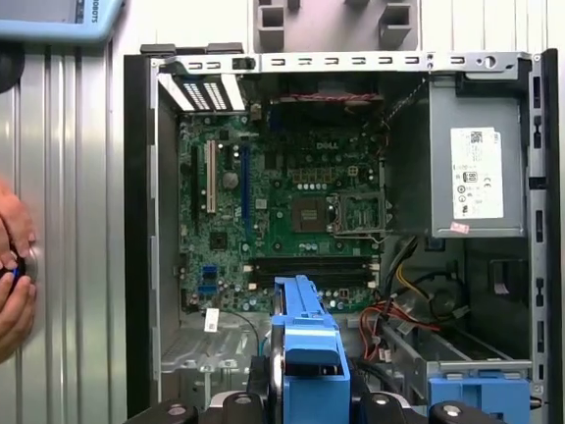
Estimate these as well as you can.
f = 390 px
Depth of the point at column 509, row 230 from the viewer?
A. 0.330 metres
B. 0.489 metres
A
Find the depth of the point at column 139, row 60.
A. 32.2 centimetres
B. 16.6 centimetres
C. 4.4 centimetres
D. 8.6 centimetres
A
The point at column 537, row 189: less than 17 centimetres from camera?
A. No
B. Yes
A
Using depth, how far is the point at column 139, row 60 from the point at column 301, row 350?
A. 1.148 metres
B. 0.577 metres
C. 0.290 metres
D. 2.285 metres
C
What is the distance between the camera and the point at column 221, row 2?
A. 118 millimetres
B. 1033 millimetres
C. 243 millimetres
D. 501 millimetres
D
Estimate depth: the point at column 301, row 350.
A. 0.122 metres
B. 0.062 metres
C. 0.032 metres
A
